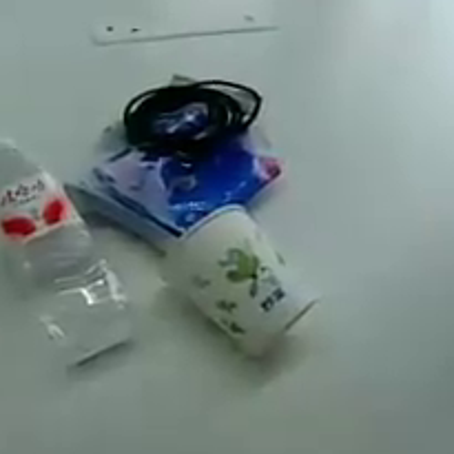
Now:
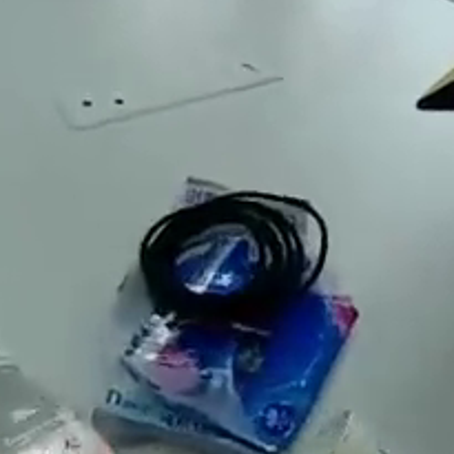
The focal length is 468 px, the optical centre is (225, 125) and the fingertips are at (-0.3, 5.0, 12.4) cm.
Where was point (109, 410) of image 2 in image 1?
[76, 186]
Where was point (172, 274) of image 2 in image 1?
[146, 127]
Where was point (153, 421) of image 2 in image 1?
[105, 197]
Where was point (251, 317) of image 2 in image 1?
[191, 150]
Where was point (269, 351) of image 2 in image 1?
[202, 178]
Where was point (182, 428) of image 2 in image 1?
[125, 209]
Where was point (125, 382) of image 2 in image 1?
[94, 181]
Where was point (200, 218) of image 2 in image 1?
[174, 97]
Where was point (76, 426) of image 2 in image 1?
[48, 178]
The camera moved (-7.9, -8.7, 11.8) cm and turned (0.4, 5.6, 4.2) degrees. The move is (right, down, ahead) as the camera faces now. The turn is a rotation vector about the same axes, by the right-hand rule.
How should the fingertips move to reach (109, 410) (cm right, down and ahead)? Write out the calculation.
Same point in image 1: (76, 186)
Lens distortion: too large to triangulate
Depth ~ 19.9 cm
Right of the camera ~ -5.8 cm
Down from the camera ~ 14.4 cm
Offset = (right, down, depth) - fingertips = (-5.8, 14.4, 19.9) - (-0.3, 5.0, 12.4) = (-5.5, 9.4, 7.5) cm
Between the fingers? no
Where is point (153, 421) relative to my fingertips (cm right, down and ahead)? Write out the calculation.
Same point in image 1: (105, 197)
Lens distortion: too large to triangulate
Depth ~ 20.2 cm
Right of the camera ~ -3.7 cm
Down from the camera ~ 15.1 cm
Offset = (right, down, depth) - fingertips = (-3.7, 15.1, 20.2) - (-0.3, 5.0, 12.4) = (-3.4, 10.1, 7.8) cm
Between the fingers? no
